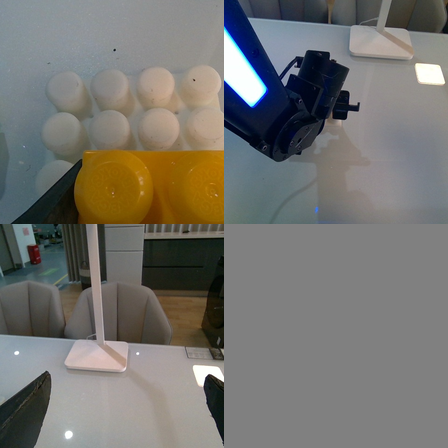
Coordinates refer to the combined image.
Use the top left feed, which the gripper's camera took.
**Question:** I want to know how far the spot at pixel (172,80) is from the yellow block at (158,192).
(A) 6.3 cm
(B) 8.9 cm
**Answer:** B

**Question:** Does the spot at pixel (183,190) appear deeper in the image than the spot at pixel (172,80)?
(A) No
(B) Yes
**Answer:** A

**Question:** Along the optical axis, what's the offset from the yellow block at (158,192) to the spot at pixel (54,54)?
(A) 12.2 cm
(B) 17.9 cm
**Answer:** A

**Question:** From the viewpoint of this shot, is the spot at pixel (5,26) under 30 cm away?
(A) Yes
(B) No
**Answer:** A

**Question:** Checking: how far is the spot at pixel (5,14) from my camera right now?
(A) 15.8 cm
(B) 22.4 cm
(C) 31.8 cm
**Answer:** B

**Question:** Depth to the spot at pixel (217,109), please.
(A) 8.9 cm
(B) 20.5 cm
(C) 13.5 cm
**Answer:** C

